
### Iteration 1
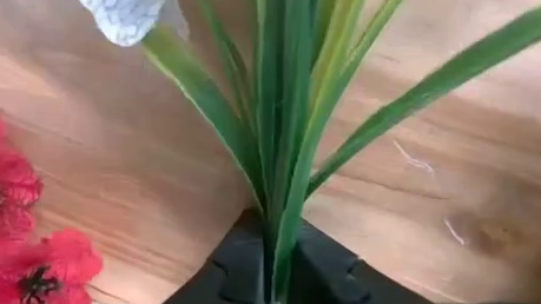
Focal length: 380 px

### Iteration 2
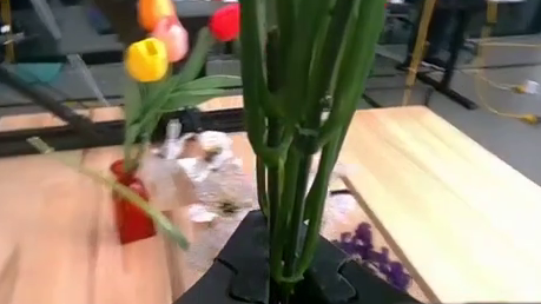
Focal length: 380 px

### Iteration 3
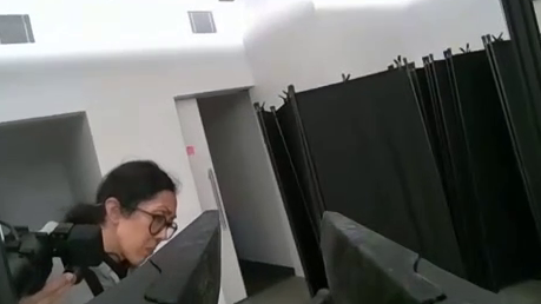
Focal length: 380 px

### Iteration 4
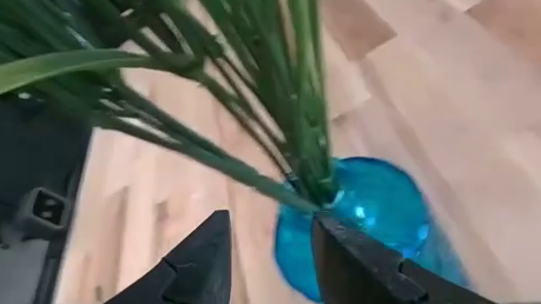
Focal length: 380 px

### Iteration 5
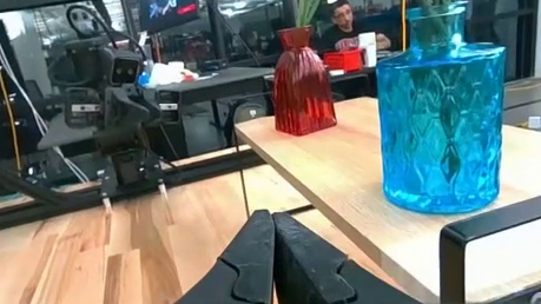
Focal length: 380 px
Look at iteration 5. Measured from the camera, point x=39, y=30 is 122.5 inches away.
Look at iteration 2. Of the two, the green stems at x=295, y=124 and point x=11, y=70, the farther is point x=11, y=70.
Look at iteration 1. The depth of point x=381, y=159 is 4.1 inches.
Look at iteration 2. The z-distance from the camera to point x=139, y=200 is 19.5 inches.
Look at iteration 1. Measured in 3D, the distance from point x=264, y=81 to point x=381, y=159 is 1.5 inches.
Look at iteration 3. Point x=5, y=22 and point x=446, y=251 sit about 143.6 inches from each other.
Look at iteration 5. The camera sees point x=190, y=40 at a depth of 126.9 inches.
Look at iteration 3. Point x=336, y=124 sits 101.2 inches from the camera.
